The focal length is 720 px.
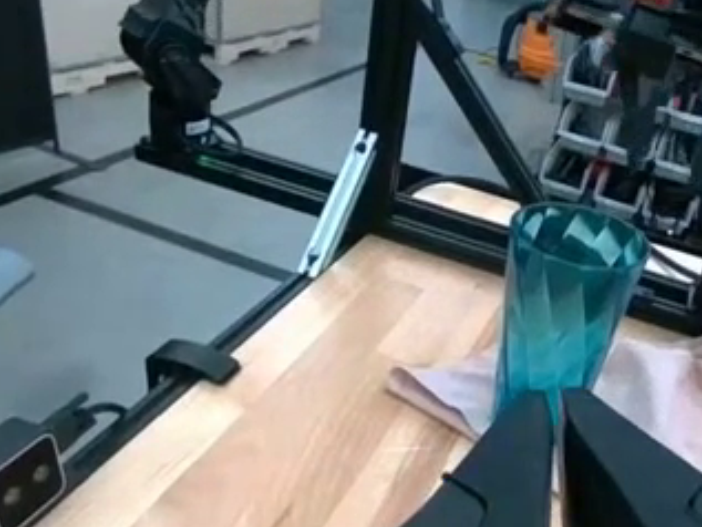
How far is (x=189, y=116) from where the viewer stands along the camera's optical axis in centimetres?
80.0

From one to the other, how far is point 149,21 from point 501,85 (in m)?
3.274

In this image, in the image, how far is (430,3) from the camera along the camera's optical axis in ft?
2.048

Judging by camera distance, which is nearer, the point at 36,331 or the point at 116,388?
the point at 116,388

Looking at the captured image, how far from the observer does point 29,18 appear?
2.750 meters

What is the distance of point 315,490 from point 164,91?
492 mm

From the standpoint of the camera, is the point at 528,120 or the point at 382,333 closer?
the point at 382,333

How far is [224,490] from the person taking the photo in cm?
44.0

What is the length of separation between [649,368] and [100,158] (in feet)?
8.730

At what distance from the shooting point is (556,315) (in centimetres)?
42.5

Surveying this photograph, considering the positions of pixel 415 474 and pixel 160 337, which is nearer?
pixel 415 474

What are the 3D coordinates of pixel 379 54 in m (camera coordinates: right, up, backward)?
(0.029, 0.187, -0.658)

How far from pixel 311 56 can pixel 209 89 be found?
3667 millimetres

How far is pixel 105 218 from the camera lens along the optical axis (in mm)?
2494

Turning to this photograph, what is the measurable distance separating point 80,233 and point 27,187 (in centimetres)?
37.1

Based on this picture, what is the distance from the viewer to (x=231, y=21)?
3.809m

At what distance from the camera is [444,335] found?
597 millimetres

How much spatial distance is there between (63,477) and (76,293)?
1.774 meters

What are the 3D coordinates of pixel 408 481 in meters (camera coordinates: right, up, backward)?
(0.038, -0.139, -0.451)

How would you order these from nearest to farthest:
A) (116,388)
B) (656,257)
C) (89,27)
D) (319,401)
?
(319,401), (656,257), (116,388), (89,27)

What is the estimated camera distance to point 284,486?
0.443m

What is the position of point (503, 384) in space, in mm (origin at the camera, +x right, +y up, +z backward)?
(105, -83, -478)

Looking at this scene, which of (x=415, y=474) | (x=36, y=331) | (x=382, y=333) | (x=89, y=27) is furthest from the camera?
(x=89, y=27)
